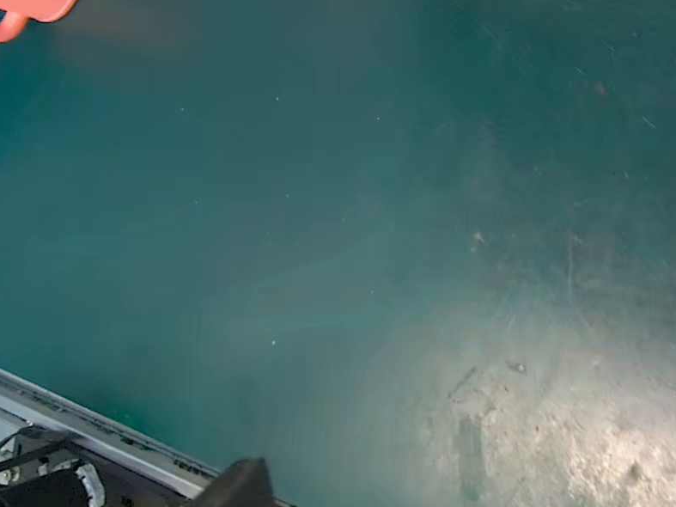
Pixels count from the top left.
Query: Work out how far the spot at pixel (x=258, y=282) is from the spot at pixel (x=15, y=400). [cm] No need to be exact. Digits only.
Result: 29
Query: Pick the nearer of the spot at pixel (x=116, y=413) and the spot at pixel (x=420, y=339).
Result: spot at pixel (x=420, y=339)
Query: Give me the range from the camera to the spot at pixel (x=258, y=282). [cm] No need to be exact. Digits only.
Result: 47
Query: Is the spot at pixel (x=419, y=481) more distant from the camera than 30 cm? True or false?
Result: True
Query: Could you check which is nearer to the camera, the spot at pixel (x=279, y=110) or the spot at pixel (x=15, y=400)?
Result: spot at pixel (x=279, y=110)
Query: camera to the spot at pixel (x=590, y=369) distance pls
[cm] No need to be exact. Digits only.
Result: 31
